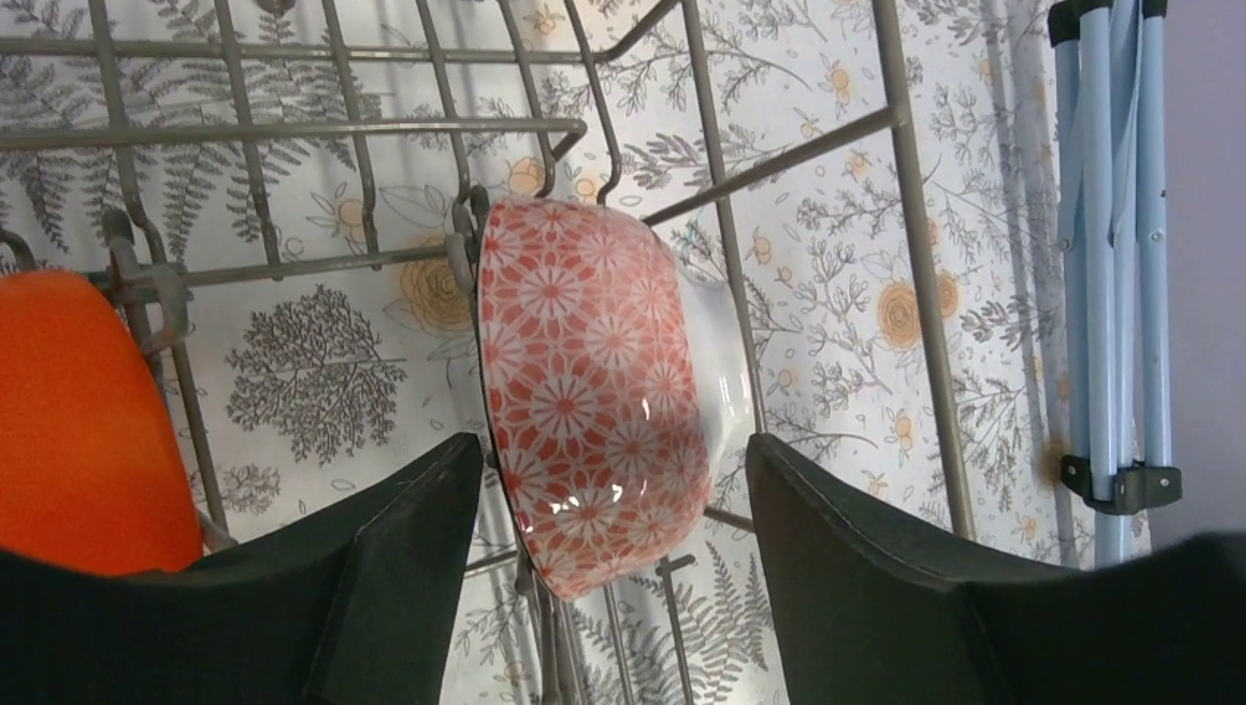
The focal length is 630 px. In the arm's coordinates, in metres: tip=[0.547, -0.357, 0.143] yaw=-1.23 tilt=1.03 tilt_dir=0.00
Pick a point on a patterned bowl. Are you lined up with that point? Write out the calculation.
Patterned bowl: pixel (611, 345)
Spot straight below the gripper: (616, 438)
Error right in the image ≈ -0.008 m
Error up in the image ≈ 0.020 m
Image right, in the arm's axes = (cos(yaw), sin(yaw)) = (cos(-1.23), sin(-1.23)) = (0.334, -0.942)
Image up, in the arm's axes = (-sin(yaw), cos(yaw)) = (0.942, 0.334)
Move = error right * image right + error up * image up = -0.008 * (0.334, -0.942) + 0.020 * (0.942, 0.334) = (0.016, 0.014) m
Target = tip + move = (0.547, -0.357) + (0.016, 0.014) = (0.563, -0.343) m
Length of the move = sqrt(0.016^2 + 0.014^2) = 0.021 m
Lined up (within 0.02 m)? 0.021 >= 0.02, so no
